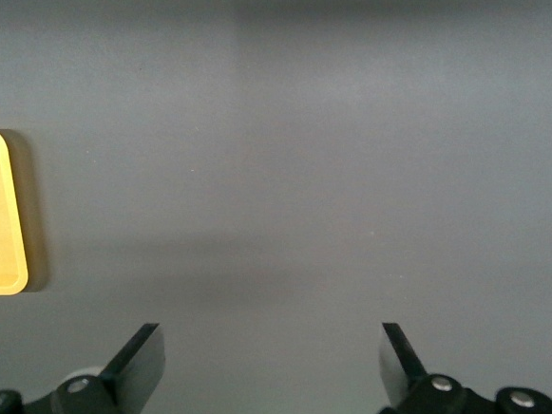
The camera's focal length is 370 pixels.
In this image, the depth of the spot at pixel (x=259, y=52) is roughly 52 centimetres.
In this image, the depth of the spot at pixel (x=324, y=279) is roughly 58 centimetres.
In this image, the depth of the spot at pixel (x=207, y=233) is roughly 58 centimetres.
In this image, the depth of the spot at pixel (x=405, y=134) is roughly 53 centimetres.
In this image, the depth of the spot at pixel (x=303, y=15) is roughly 51 centimetres.
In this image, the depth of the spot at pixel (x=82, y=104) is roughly 56 centimetres.
